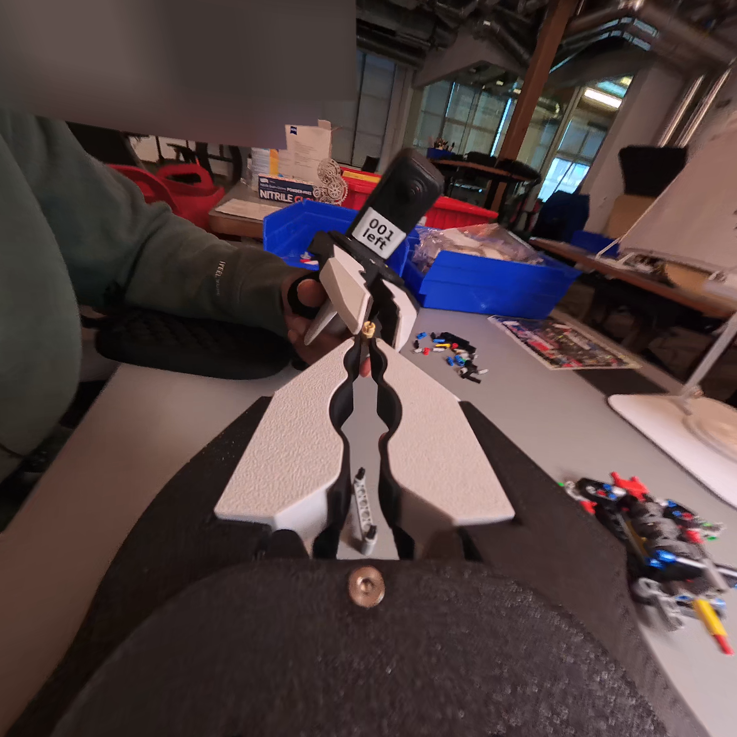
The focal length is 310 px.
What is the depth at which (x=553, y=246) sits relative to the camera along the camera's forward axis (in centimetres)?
193.7

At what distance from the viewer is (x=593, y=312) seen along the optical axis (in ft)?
6.236

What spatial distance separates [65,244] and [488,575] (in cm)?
39.3

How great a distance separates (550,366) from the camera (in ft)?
1.478

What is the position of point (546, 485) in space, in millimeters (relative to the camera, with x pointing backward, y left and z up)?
(-70, -40, -26)

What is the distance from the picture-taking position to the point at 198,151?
3.413 m

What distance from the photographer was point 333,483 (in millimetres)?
70

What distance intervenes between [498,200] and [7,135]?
12.329 feet

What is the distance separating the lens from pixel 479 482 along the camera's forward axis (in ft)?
0.231

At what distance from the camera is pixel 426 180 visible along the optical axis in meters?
0.237

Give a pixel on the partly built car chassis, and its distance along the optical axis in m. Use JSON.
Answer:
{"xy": [655, 531], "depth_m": 0.208}

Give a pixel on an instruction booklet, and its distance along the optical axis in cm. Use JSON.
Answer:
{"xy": [559, 347], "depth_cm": 51.9}

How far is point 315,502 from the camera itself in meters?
0.067

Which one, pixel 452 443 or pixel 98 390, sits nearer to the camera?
pixel 452 443

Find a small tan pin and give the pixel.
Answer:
[369, 329]

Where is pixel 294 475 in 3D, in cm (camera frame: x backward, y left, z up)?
(-7.2, 1.7, -2.5)

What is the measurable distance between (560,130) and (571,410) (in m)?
6.254

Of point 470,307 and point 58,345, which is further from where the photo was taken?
point 470,307

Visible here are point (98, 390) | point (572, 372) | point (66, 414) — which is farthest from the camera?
point (572, 372)

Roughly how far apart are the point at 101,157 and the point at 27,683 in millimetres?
1271
